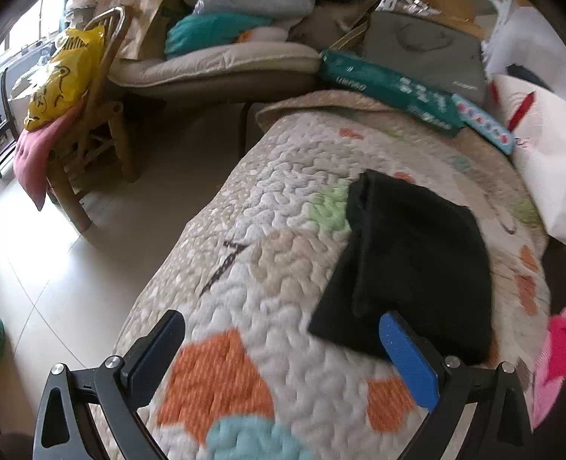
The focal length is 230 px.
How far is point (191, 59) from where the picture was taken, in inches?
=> 13.9
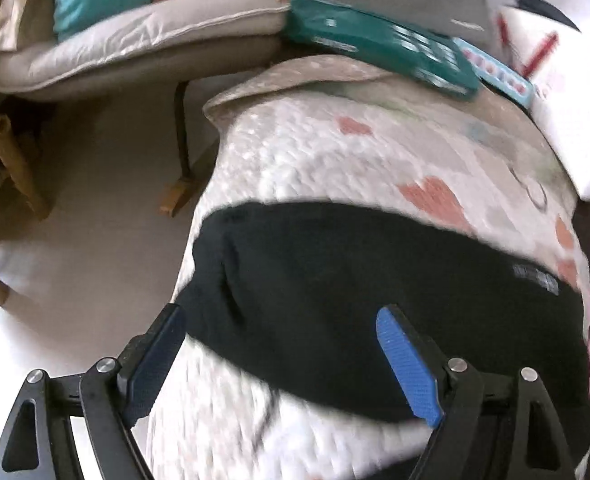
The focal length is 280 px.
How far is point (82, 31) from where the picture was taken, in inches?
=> 8.4
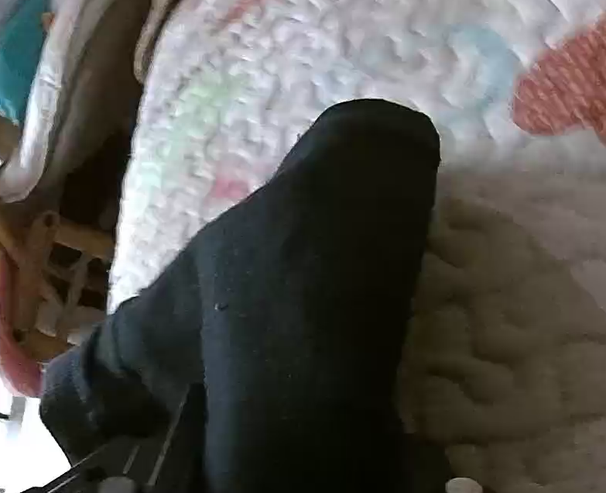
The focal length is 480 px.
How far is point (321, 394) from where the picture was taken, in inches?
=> 3.7
